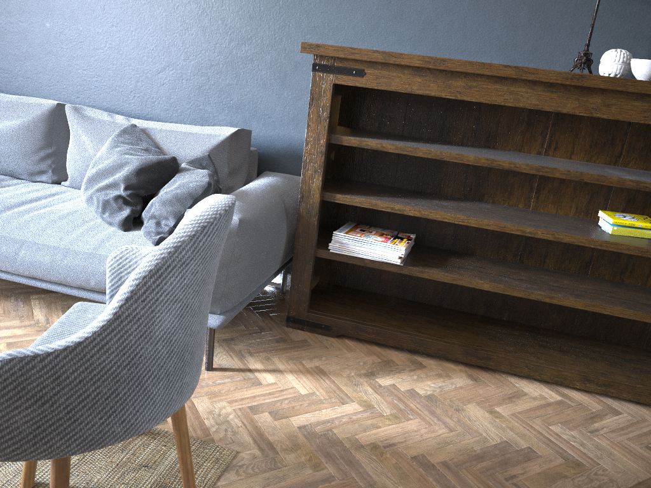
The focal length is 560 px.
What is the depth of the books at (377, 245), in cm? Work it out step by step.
Edge pixels: (332, 240), (414, 242)
True size ≈ 34.5 cm
Size in the image = √((414 - 332)² + (242 - 240)²) = 82 px
Distance from the camera = focal length · true size / size in the image = 560 · 34.5 / 82 = 235.6 cm
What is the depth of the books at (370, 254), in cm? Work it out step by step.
Edge pixels: (328, 246), (404, 260)
True size ≈ 32.8 cm
Size in the image = √((404 - 328)² + (260 - 246)²) = 77 px
Distance from the camera = focal length · true size / size in the image = 560 · 32.8 / 77 = 238.5 cm
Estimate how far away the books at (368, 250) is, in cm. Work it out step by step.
Edge pixels: (328, 246), (400, 256)
True size ≈ 30.6 cm
Size in the image = √((400 - 328)² + (256 - 246)²) = 73 px
Distance from the camera = focal length · true size / size in the image = 560 · 30.6 / 73 = 234.7 cm
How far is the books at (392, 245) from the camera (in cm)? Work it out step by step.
Edge pixels: (332, 239), (413, 241)
True size ≈ 34.3 cm
Size in the image = √((413 - 332)² + (241 - 239)²) = 81 px
Distance from the camera = focal length · true size / size in the image = 560 · 34.3 / 81 = 237.1 cm
